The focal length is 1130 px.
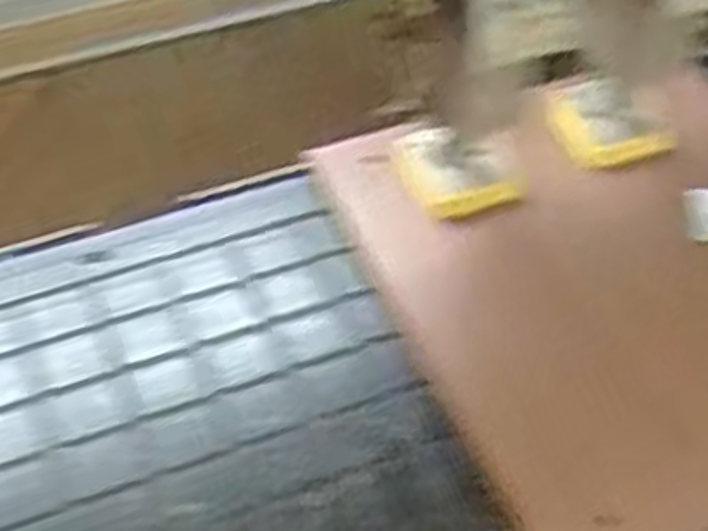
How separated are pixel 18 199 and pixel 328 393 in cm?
128.6

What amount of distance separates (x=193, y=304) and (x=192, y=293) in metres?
0.014

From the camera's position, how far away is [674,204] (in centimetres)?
92.2

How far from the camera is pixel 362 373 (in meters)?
0.843

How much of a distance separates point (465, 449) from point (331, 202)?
0.961 ft

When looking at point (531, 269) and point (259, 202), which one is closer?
point (531, 269)

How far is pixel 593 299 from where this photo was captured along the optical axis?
86.4cm

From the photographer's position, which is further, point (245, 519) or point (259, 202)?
point (259, 202)

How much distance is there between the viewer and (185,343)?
0.870 metres

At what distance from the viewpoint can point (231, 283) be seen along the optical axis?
0.924m

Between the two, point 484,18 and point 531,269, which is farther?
point 531,269

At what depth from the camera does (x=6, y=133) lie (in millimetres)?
1851

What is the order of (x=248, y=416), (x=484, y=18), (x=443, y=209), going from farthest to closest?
(x=443, y=209)
(x=248, y=416)
(x=484, y=18)

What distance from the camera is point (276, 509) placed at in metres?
0.754

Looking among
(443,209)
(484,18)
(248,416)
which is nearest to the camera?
(484,18)

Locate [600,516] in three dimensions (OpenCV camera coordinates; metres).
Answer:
(0.160, 0.163, 0.716)

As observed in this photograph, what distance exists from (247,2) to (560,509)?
0.383m

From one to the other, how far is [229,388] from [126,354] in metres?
0.085

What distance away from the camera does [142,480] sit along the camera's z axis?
785mm

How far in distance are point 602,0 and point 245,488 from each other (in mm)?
422

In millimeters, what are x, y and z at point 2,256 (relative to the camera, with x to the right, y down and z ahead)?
(-297, -7, 988)

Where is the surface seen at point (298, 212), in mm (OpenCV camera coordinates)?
(-47, -45, 979)

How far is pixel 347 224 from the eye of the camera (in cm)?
94.2
